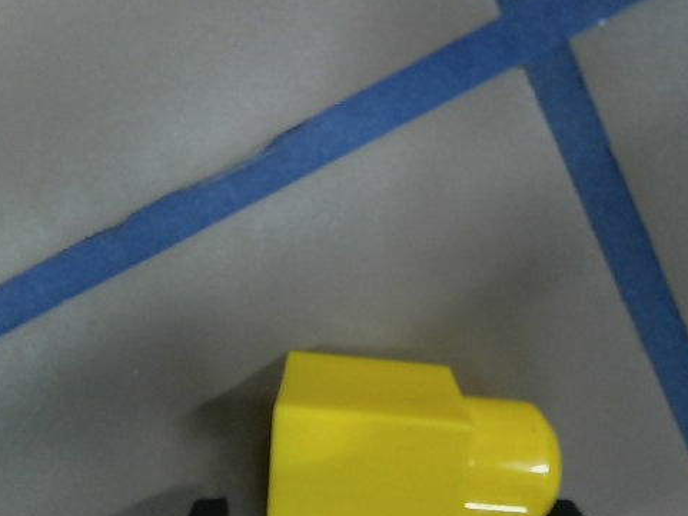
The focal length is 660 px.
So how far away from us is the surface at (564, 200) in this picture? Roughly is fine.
roughly 6 inches

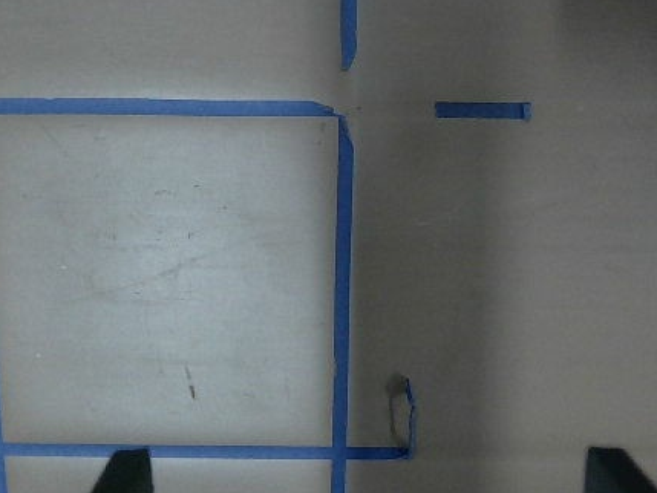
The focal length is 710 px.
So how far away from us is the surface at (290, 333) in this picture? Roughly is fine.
roughly 19 inches

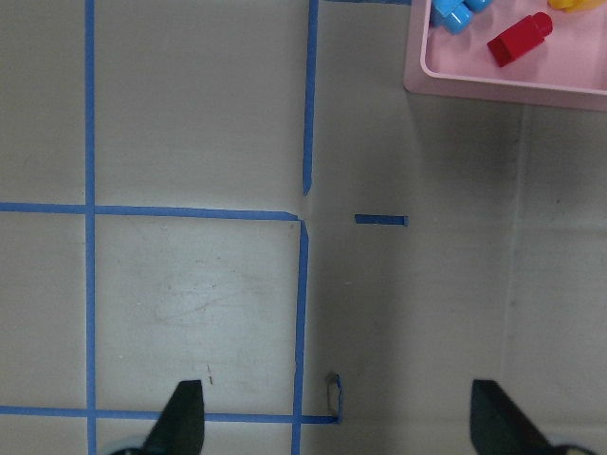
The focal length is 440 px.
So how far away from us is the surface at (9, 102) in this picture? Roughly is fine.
roughly 19 inches

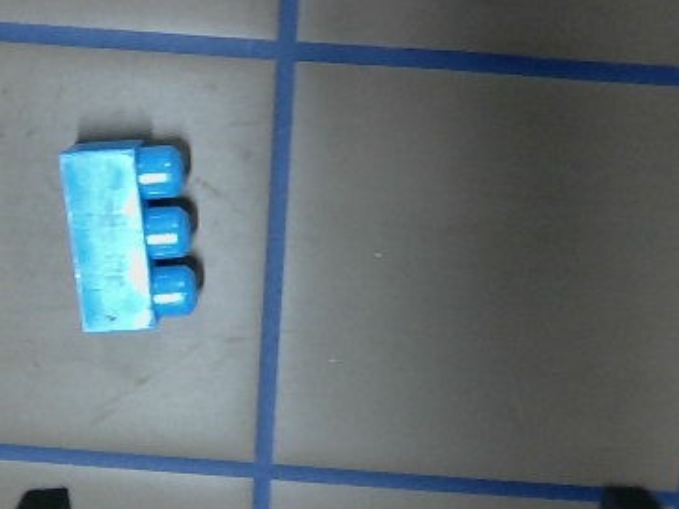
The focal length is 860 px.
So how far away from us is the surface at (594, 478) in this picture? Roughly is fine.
roughly 20 inches

